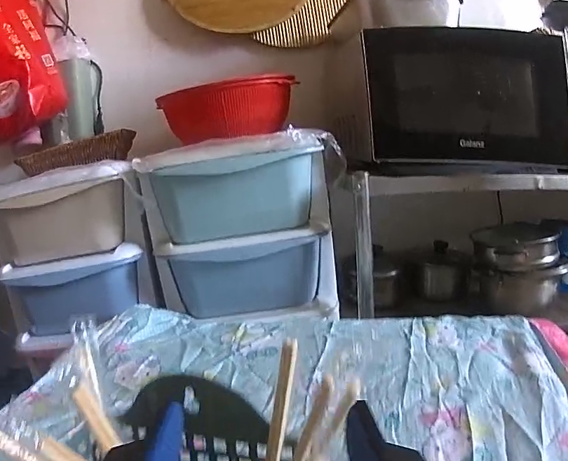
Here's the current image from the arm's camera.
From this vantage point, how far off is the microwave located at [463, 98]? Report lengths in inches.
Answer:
28 in.
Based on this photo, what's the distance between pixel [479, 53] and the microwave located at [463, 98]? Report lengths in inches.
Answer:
4 in.
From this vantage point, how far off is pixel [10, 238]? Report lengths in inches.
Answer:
30 in.
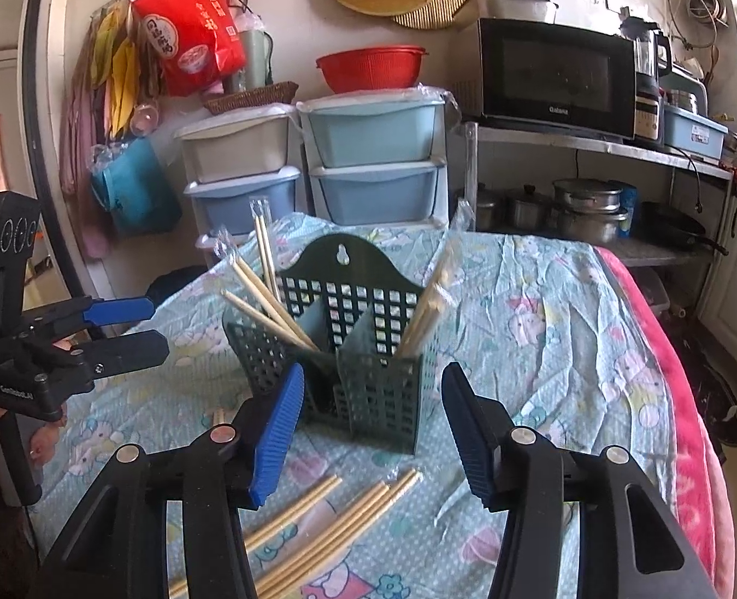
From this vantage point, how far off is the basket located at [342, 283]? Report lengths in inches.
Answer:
12 in.
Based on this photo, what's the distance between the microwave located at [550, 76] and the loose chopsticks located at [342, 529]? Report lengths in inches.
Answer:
34 in.
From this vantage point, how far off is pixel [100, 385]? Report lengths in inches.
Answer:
14 in.
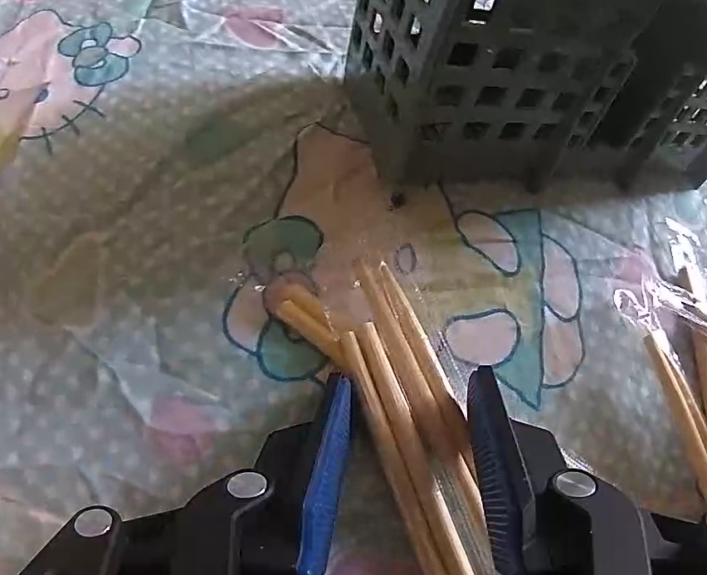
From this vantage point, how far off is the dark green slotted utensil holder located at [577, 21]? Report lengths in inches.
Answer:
4 in.
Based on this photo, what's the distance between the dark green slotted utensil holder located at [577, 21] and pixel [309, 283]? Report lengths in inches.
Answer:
4 in.
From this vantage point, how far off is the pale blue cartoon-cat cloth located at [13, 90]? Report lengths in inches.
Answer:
6 in.
